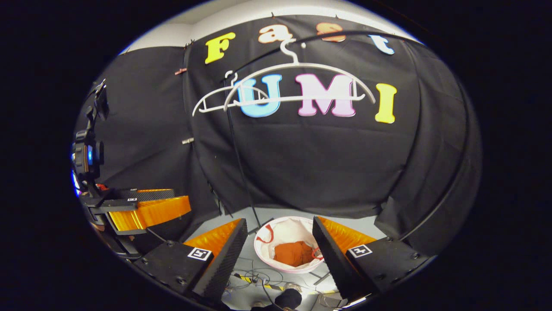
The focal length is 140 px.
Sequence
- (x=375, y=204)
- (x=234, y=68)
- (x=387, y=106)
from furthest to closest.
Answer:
(x=375, y=204) > (x=234, y=68) > (x=387, y=106)

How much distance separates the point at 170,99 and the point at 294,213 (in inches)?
62.76

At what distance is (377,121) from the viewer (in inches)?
26.27

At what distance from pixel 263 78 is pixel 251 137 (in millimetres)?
466

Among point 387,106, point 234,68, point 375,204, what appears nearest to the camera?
point 387,106

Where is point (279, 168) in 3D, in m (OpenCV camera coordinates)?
(0.018, 0.080, 1.039)

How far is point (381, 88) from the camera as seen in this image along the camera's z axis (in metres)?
0.56

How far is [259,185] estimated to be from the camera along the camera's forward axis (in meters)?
1.18

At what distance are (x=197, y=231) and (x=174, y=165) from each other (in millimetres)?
772

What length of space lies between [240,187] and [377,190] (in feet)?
4.16

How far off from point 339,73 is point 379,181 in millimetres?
961

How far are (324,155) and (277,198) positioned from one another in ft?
2.07

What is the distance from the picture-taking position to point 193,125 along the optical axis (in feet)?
3.08

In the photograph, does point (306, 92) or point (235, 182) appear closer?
point (306, 92)

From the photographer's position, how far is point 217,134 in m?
1.01

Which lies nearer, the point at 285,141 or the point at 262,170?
the point at 285,141

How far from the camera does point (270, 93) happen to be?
2.542ft

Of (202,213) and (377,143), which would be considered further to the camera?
(202,213)

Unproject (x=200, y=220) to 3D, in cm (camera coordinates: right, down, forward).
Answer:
(-77.9, 71.0, 112.6)

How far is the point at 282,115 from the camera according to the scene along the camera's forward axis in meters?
0.83

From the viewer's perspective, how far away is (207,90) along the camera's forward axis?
0.80 meters

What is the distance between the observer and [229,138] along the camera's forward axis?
1.00 meters

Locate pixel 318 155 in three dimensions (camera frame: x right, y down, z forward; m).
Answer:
(0.286, -0.027, 0.906)
